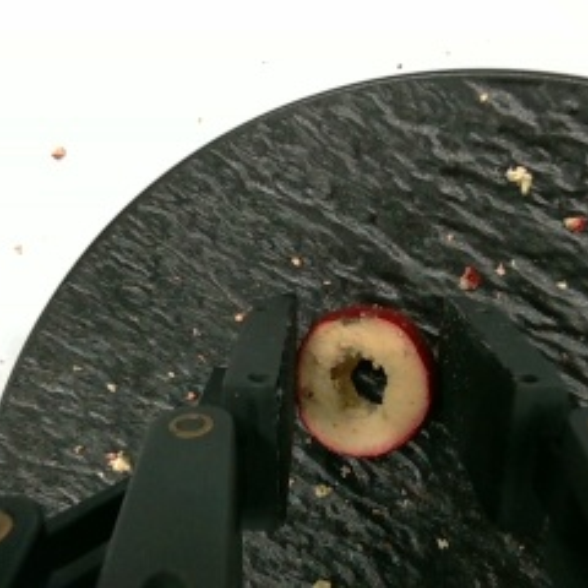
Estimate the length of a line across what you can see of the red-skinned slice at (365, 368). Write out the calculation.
True size ≈ 2.4 cm
Opposite edges: (365, 307), (365, 454)
Size in pixels = 454 - 307 = 147 px
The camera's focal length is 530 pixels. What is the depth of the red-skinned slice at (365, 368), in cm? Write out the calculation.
Depth = focal length · true size / size in pixels = 530 · 2.4 / 147 = 8.7 cm
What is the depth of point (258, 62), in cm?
14.8
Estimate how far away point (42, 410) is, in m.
0.128
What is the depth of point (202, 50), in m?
0.153
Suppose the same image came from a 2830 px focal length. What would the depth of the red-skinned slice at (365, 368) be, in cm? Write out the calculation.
Depth = focal length · true size / size in pixels = 2830 · 2.4 / 147 = 46.2 cm
